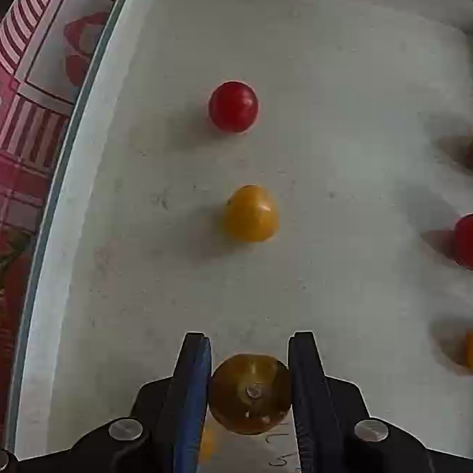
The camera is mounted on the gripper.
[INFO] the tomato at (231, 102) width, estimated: 0.02 metres.
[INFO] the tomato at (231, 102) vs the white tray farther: The white tray.
